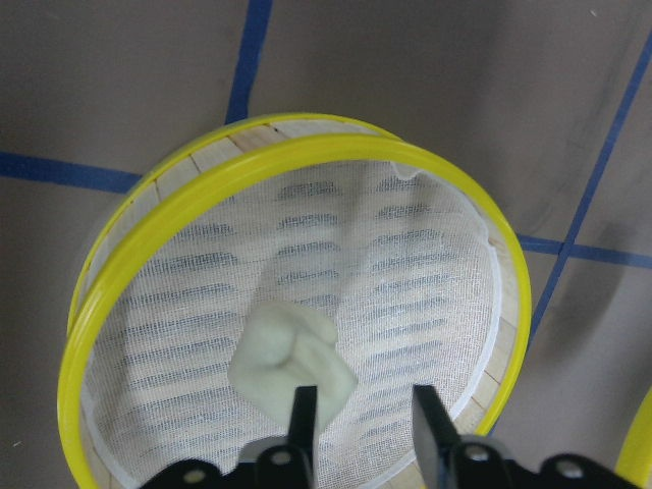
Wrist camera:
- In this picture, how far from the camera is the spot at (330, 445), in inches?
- ~10.4 in
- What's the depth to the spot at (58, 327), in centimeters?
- ~22.2 cm
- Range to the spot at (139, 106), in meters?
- ~0.201 m
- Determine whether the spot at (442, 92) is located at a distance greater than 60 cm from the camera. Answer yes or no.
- No
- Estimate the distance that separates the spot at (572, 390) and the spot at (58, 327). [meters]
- ~0.384 m
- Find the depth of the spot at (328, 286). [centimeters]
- ~23.7 cm
